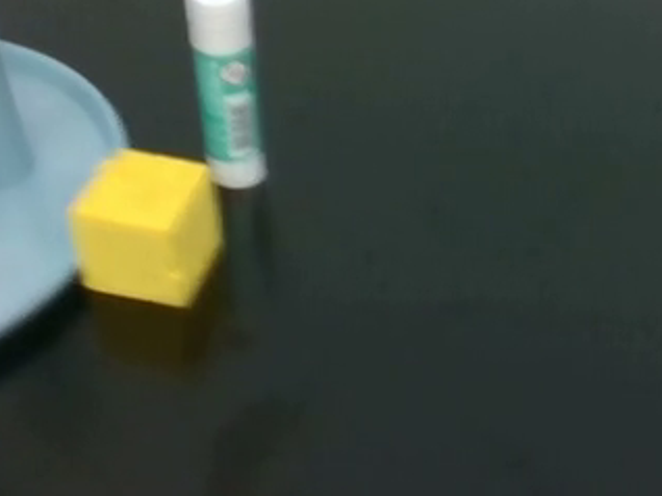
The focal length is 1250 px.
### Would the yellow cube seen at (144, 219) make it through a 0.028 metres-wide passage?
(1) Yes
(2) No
2

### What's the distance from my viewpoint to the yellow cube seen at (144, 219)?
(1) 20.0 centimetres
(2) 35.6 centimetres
2

